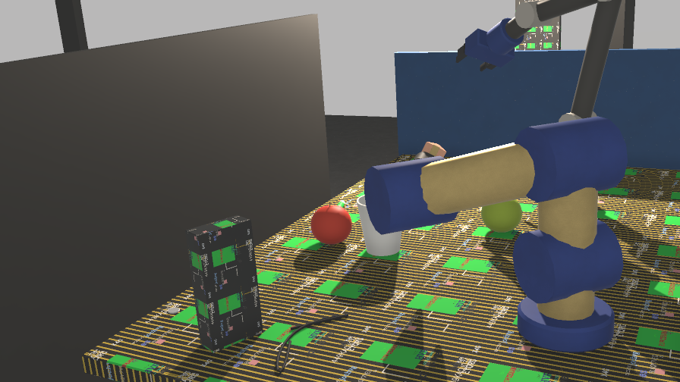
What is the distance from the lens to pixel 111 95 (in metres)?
1.365

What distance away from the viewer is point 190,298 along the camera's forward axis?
1.181 meters

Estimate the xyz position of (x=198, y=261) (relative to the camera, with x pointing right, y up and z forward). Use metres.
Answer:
(-0.190, -0.095, 0.966)

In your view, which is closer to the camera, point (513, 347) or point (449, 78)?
point (513, 347)

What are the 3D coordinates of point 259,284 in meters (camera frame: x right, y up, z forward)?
(-0.135, -0.159, 1.215)

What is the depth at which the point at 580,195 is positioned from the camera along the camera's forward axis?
0.901 m

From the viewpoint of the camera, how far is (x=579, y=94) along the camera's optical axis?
4.605ft

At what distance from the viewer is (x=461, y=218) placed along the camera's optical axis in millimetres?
1466

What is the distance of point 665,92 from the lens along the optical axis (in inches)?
65.21

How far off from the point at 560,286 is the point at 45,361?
90.0 cm

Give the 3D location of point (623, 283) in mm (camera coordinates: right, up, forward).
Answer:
(444, -146, 1125)

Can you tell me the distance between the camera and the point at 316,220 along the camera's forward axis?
1.346 meters

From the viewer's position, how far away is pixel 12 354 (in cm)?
121.3

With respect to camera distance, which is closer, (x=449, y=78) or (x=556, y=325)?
(x=556, y=325)

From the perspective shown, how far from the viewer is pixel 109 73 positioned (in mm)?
1358

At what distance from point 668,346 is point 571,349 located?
0.420 feet

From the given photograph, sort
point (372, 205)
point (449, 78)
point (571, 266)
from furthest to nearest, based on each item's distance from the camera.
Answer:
point (449, 78) → point (372, 205) → point (571, 266)

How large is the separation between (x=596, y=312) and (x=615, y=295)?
0.140 m

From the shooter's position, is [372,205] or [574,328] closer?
[574,328]

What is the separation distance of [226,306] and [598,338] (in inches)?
19.64

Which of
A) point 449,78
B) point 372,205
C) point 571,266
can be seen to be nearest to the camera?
point 571,266

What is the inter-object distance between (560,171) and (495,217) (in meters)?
0.480

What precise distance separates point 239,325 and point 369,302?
216 mm
